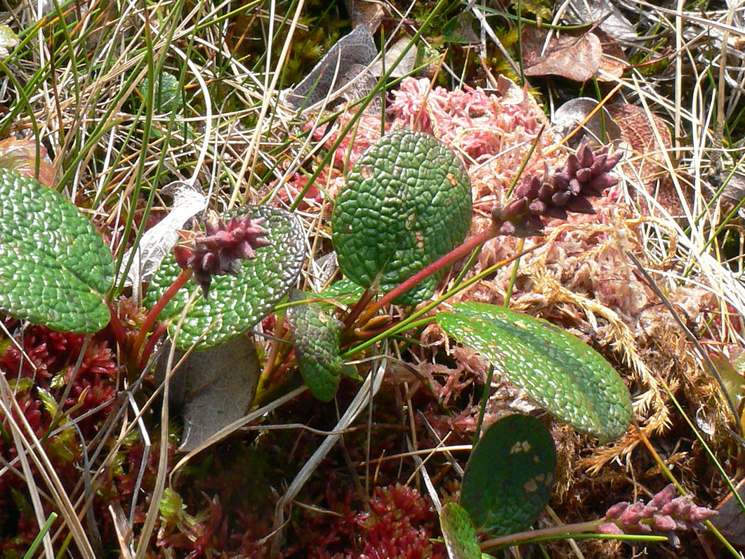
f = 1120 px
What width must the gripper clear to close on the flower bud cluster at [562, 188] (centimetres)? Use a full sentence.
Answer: The span of the flower bud cluster at [562, 188] from edge to edge is 0.6 centimetres.
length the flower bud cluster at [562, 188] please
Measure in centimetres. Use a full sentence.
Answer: The length of the flower bud cluster at [562, 188] is about 1.9 centimetres.
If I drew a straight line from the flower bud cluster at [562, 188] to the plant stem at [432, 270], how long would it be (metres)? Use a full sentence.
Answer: Measured point to point, the flower bud cluster at [562, 188] and the plant stem at [432, 270] are 0.025 metres apart.
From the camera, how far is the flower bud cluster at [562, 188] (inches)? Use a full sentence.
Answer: From where the picture was taken, the flower bud cluster at [562, 188] is about 6.2 inches away.
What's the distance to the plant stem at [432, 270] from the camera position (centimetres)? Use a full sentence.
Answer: In camera coordinates, the plant stem at [432, 270] has a depth of 17.5 centimetres.
